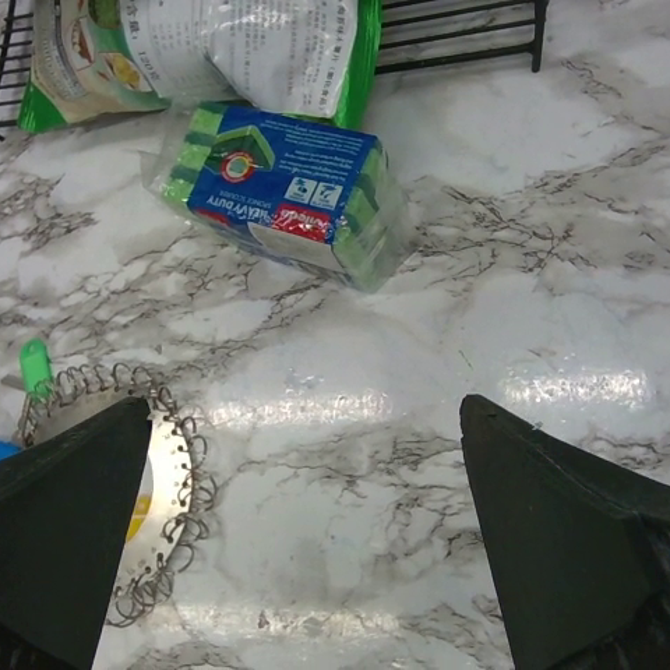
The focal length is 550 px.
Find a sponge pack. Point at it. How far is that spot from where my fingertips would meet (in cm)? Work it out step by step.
Where the fingertips would meet: pixel (300, 410), depth ≈ 14.9 cm
Sponge pack: pixel (306, 194), depth ≈ 27.8 cm
Forward = object depth − fingertip depth = 27.8 − 14.9 = 12.9 cm
Right of the fingertips ≈ -0.3 cm
Down from the fingertips ≈ -9.2 cm
Distance = √(forward² + right² + down²) = √(12.9² + (-0.3)² + (-9.2)²) = 15.8 cm
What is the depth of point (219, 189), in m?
0.30
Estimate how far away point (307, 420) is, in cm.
33.2
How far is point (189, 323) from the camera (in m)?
0.37
